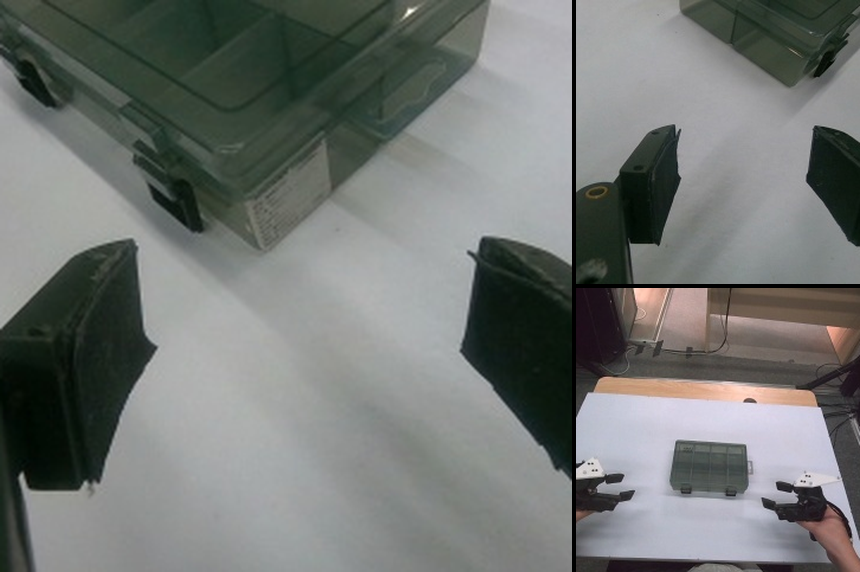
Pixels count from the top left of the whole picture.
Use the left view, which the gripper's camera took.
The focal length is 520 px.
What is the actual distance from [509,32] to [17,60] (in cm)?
21.4

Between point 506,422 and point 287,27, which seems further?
point 287,27

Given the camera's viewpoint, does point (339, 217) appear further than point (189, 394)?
Yes

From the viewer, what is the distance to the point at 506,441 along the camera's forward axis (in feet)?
0.452

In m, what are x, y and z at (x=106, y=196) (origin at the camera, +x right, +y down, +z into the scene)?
(-0.074, -0.037, 0.211)

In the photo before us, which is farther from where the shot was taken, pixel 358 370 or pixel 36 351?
pixel 358 370

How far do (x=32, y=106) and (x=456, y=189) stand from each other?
20.6 cm

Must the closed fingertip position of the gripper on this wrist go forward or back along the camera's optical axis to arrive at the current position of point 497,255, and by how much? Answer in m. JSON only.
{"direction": "back", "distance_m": 0.017}

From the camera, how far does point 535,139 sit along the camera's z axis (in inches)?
7.54

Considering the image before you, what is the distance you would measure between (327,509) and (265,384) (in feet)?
0.129

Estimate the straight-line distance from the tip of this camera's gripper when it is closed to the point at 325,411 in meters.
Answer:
0.048

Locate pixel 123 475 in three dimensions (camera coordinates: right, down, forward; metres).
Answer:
(-0.048, 0.056, 0.150)

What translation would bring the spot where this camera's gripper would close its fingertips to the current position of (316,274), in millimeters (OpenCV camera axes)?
(5, -10, 64)

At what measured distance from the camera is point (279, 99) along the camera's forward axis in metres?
0.156

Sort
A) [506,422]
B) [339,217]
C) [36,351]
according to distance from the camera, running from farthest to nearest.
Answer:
[339,217] > [506,422] > [36,351]

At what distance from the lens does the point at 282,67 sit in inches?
6.54

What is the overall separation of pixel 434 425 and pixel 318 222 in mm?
81

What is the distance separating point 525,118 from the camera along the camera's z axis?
0.198 metres

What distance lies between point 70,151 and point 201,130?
4.30 inches

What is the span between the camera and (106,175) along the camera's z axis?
21.7cm

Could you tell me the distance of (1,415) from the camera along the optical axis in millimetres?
62

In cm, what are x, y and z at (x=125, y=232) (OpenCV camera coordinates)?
(-6.3, -2.1, 19.9)

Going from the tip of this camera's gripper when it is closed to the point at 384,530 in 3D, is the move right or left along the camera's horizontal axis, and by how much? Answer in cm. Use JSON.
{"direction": "right", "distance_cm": 2.0}

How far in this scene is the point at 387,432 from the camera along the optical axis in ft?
0.473

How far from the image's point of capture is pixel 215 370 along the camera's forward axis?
0.163 metres

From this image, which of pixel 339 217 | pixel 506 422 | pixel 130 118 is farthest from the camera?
pixel 339 217

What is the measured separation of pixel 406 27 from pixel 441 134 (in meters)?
0.049
